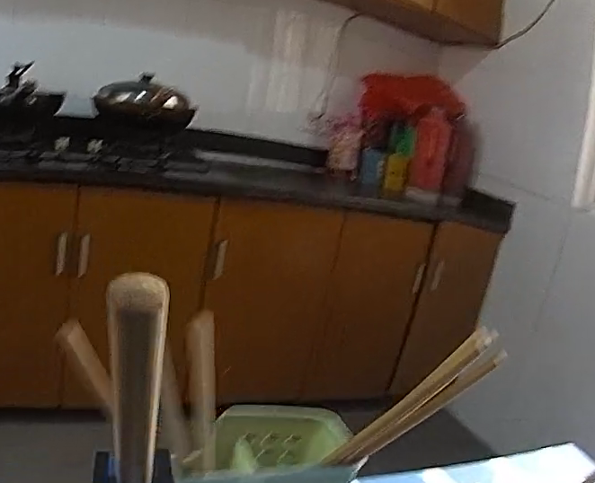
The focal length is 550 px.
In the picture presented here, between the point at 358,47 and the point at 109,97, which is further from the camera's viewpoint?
the point at 358,47

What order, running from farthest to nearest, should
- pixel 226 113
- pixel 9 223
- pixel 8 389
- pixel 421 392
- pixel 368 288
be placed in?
1. pixel 226 113
2. pixel 368 288
3. pixel 8 389
4. pixel 9 223
5. pixel 421 392

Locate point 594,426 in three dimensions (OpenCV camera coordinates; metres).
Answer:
(1.054, 0.547, 1.613)

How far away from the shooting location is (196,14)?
189.0 cm

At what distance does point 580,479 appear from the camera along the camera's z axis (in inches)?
27.38

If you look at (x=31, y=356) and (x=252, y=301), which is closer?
(x=31, y=356)

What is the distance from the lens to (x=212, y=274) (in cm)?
155.6

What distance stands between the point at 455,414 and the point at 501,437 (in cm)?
27.1

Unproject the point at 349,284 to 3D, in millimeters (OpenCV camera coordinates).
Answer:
(169, 133, 1789)

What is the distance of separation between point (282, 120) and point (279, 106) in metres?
0.058

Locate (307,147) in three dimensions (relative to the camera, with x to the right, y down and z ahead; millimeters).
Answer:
(53, -378, 2230)

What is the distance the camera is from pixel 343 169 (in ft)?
7.258

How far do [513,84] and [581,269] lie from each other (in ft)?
2.508

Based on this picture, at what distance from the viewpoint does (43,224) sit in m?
1.290

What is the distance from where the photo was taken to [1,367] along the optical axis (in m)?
1.335

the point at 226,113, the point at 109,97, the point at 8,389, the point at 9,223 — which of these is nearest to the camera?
the point at 9,223

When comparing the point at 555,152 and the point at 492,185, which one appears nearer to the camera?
the point at 555,152

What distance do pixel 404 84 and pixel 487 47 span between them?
43.1cm

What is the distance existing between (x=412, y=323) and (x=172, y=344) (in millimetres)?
887

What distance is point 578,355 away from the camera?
172.2 centimetres

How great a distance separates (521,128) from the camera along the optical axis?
2023mm

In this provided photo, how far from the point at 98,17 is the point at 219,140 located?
636 mm

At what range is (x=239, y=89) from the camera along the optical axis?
203.9cm
